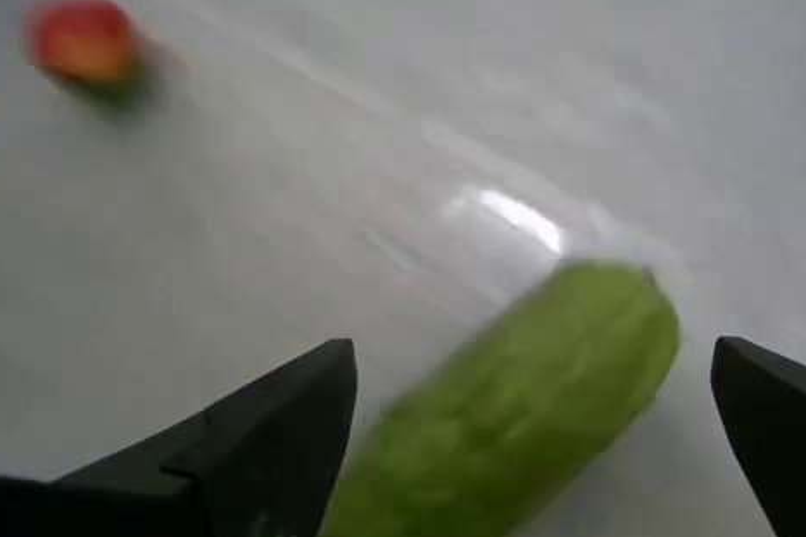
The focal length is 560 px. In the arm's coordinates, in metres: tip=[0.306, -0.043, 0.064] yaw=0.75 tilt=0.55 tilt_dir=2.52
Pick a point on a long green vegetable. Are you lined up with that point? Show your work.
Long green vegetable: pixel (511, 406)
Where the gripper would land: (540, 362)
Error right in the image ≈ -0.007 m
Error up in the image ≈ -0.010 m
Image right, in the arm's axes = (cos(yaw), sin(yaw)) = (cos(0.75), sin(0.75)) = (0.732, 0.682)
Image up, in the arm's axes = (-sin(yaw), cos(yaw)) = (-0.682, 0.732)
Move = error right × image right + error up × image up = -0.007 × (0.732, 0.682) + (-0.010) × (-0.682, 0.732) = (0.002, -0.012) m
Goal = tip + move = (0.306, -0.043) + (0.002, -0.012) = (0.308, -0.055) m
Distance to move = √(0.002² + (-0.012)²) = 0.012 m
Lined up (within 0.02 m)? 0.012 < 0.02, so yes
